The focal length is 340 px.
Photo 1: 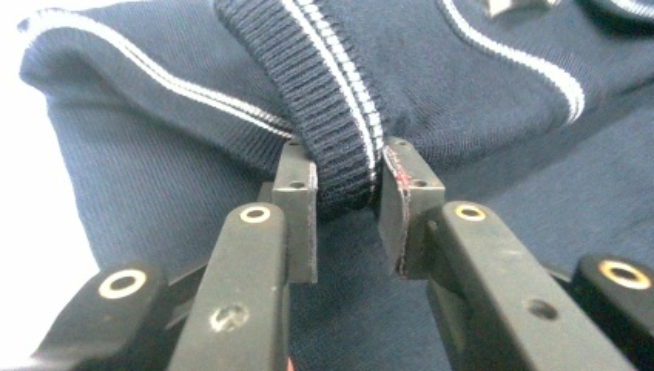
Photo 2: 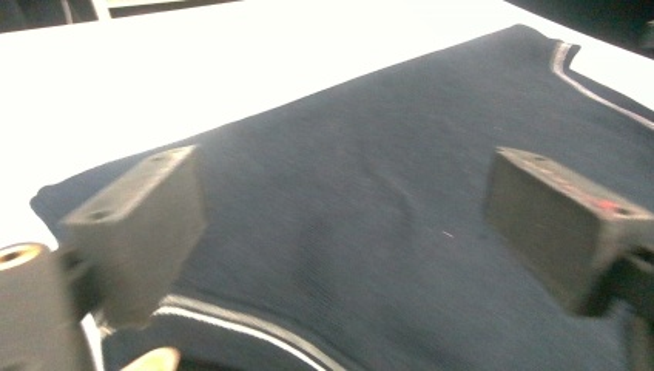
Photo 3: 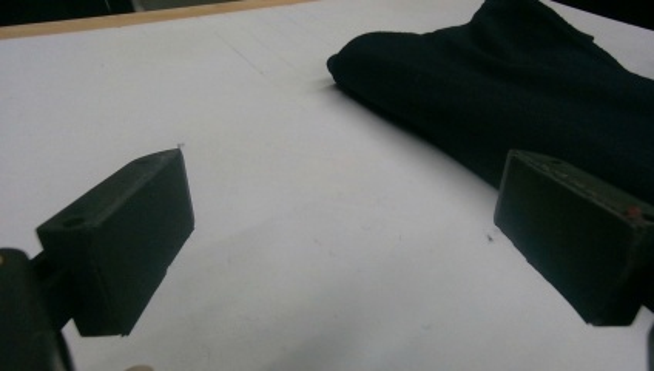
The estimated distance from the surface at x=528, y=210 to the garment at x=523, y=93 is 0.212m.
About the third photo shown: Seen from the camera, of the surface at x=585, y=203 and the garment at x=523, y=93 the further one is the garment at x=523, y=93.
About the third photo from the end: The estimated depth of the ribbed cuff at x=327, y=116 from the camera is 0.100m.
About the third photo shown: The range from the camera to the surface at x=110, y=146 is 0.203m.
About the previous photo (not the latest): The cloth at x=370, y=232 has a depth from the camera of 0.197m.
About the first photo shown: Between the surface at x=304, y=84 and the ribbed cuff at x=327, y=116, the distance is 0.012m.
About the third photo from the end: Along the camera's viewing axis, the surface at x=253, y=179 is 0.135m out.
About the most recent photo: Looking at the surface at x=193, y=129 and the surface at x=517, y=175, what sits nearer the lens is the surface at x=517, y=175.
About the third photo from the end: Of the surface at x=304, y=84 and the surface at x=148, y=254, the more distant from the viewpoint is the surface at x=148, y=254.
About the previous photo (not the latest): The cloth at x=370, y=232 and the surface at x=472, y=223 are 0.067m apart.
